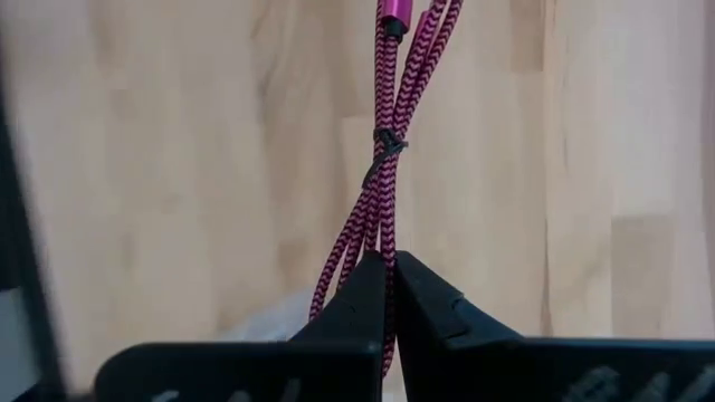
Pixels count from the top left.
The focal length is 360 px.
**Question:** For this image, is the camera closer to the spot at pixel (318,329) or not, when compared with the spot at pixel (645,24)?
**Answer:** yes

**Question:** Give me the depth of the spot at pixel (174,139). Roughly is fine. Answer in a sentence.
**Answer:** The spot at pixel (174,139) sits about 227mm away.

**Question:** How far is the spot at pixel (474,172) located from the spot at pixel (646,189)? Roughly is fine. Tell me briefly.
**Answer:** Straight line: 126mm.

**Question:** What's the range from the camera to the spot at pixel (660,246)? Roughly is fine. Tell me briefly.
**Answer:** 258mm from the camera.

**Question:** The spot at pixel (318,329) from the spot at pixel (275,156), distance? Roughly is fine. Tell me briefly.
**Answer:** About 184mm.

